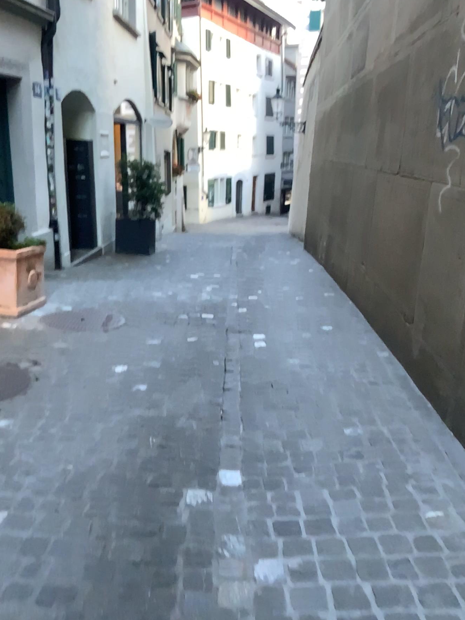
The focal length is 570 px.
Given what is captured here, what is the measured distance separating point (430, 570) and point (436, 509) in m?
0.36

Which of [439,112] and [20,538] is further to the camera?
[439,112]

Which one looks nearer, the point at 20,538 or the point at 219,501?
the point at 20,538

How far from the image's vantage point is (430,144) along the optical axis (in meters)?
3.28

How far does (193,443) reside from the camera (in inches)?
107

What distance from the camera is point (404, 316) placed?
3.69 meters

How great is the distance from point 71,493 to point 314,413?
4.47 ft

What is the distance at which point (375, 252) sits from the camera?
4.76 meters

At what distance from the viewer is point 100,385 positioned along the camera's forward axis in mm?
3399

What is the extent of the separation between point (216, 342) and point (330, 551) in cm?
255

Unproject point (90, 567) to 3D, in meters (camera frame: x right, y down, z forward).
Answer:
(-0.46, 0.82, 1.83)

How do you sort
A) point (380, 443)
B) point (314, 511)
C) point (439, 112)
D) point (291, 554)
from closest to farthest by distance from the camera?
point (291, 554) < point (314, 511) < point (380, 443) < point (439, 112)

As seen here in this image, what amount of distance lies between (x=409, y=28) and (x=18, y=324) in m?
3.73

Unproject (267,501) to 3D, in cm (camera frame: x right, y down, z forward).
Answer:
(13, 75, 224)

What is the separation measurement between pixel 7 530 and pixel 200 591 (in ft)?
2.41

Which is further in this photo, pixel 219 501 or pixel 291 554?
pixel 219 501

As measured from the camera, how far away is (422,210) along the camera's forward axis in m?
3.45

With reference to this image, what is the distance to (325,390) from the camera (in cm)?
341

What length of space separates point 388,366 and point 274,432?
4.23ft

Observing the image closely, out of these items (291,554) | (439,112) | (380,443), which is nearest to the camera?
(291,554)

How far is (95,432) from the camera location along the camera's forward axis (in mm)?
2775

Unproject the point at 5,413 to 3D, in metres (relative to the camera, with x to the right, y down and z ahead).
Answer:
(-1.18, 0.54, 2.95)

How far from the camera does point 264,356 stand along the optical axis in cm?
409
